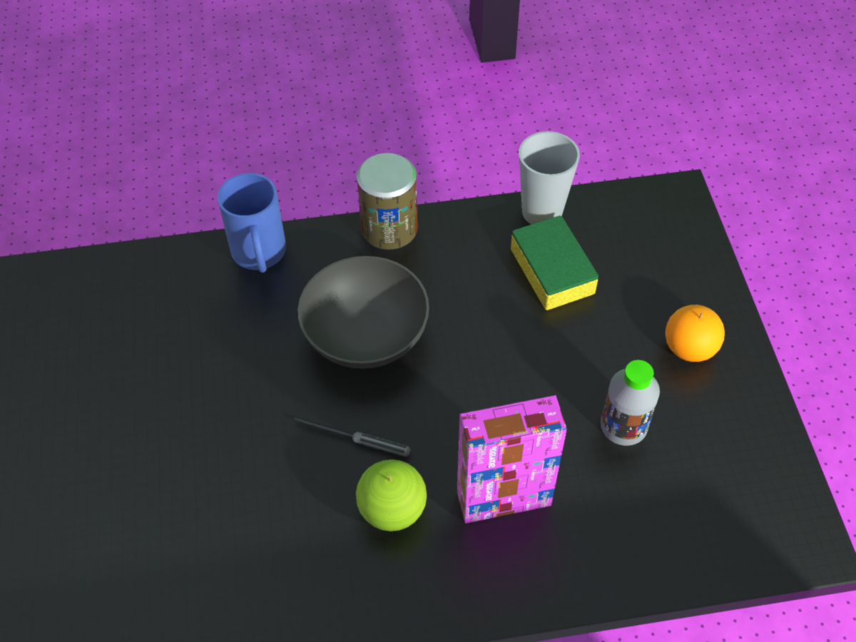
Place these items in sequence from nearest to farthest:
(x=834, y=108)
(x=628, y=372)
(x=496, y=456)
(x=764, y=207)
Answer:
(x=496, y=456)
(x=628, y=372)
(x=764, y=207)
(x=834, y=108)

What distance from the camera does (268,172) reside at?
2.388 meters

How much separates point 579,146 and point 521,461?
145.0 centimetres

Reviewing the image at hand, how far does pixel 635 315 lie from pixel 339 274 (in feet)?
1.219

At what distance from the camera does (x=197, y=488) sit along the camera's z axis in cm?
122.1

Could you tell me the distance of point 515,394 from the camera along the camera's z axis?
1.288 meters

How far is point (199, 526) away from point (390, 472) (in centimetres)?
22.5

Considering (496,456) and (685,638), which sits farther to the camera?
(685,638)

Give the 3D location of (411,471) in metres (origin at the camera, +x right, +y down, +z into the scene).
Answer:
(-0.017, 0.162, 1.164)

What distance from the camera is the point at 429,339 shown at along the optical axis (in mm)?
1333

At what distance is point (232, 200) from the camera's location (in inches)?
54.02

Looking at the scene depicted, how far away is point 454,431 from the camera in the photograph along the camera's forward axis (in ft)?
4.134

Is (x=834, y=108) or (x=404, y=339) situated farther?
(x=834, y=108)

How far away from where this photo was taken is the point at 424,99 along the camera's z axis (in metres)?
2.513

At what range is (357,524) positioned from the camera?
3.921ft

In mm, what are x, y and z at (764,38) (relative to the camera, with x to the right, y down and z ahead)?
(812, -681, 2622)

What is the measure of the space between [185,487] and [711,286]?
0.691 meters
